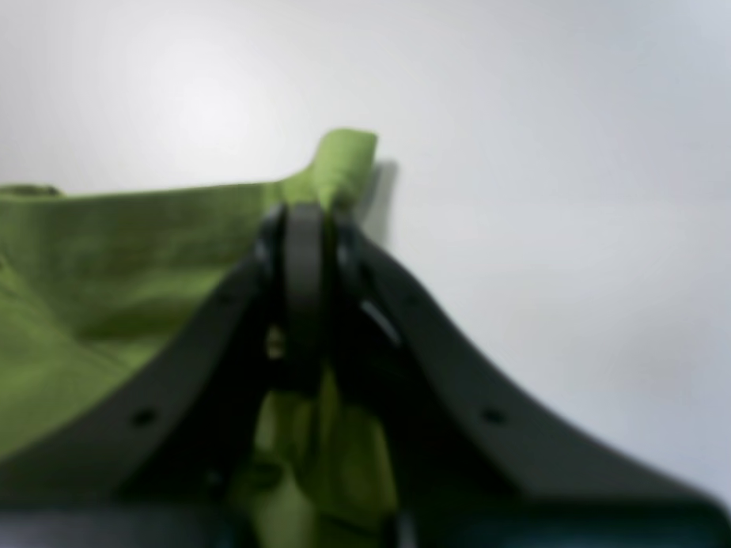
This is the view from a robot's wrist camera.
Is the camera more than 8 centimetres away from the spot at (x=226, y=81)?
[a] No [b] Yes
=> b
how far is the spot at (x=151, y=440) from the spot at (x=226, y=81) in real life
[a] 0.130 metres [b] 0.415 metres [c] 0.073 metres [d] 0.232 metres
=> a
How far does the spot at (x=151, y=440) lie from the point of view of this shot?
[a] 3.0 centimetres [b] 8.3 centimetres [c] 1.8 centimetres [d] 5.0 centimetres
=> d
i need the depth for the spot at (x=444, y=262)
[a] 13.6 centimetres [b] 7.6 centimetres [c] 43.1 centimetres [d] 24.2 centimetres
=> a
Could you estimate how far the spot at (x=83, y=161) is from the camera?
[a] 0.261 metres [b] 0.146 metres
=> b
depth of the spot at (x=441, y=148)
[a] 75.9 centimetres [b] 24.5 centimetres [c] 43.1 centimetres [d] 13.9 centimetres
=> d
